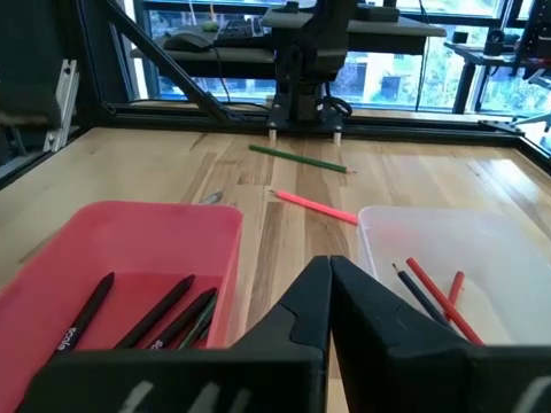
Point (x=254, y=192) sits 46.8 cm from the camera.
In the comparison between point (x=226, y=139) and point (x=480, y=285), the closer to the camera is point (x=480, y=285).
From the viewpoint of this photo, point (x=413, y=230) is 31.3 cm away.
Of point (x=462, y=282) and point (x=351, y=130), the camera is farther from point (x=351, y=130).
